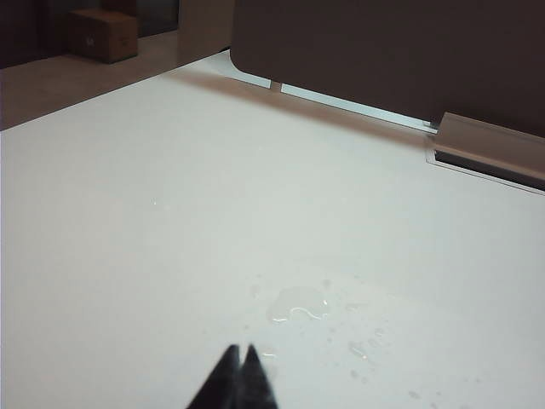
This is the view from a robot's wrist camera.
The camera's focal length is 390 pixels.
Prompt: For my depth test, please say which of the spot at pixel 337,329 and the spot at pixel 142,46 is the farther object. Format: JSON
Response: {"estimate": "spot at pixel 142,46"}

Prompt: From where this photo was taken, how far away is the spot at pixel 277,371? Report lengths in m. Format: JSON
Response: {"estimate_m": 0.255}

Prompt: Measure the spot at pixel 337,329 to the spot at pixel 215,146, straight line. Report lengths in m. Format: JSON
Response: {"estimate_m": 0.318}

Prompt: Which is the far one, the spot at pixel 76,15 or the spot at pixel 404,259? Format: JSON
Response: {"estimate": "spot at pixel 76,15"}

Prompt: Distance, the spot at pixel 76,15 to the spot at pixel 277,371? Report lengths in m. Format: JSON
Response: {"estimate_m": 2.852}

